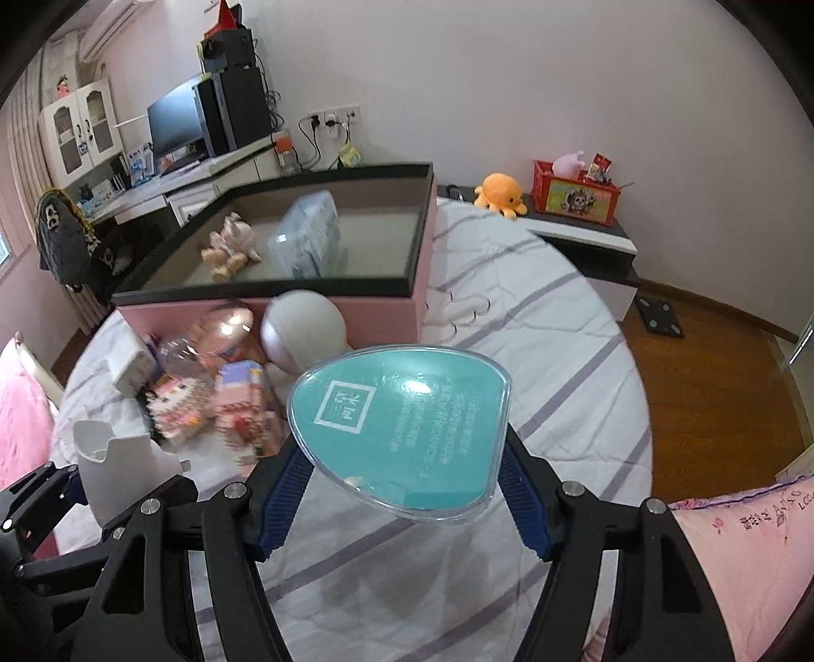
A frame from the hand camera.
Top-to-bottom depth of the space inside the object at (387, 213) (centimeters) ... 5
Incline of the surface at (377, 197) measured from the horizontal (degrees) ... 79
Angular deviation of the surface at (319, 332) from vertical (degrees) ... 41
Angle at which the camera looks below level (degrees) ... 45
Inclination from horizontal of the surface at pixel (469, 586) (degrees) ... 0
